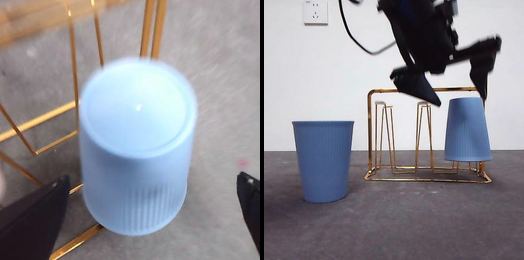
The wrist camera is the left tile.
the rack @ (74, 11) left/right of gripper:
left
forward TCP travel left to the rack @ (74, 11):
53 mm
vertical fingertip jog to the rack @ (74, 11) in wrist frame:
up: 75 mm
